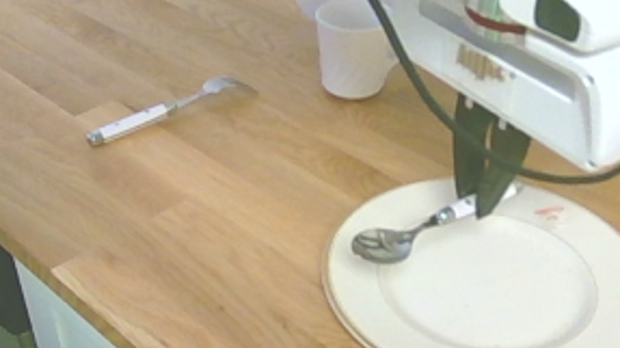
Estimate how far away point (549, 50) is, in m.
0.492
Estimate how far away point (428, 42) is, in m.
0.584
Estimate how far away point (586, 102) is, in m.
0.489
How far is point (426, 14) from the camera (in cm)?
57.6
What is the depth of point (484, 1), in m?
0.493
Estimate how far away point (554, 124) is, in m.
0.516
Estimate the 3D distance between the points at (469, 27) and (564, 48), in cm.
8.9
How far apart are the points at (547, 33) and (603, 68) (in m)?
0.039
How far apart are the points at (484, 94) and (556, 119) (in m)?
0.060
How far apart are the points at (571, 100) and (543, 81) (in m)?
0.023
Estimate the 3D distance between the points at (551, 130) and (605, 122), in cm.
4.5
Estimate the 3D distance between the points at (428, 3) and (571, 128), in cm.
13.7
